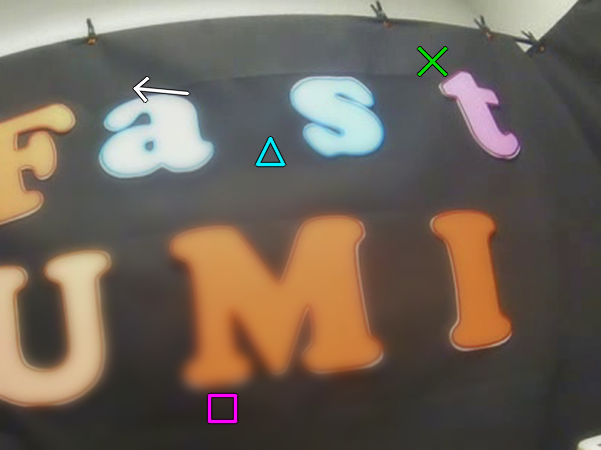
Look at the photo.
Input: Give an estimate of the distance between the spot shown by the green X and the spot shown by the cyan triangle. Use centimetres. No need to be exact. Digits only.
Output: 60
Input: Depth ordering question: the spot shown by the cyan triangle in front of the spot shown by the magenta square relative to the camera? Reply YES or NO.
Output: NO
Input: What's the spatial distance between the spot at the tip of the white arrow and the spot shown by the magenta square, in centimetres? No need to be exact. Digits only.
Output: 84
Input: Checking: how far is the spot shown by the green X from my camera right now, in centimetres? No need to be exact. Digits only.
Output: 115
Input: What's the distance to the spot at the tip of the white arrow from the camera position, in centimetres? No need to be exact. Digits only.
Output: 103
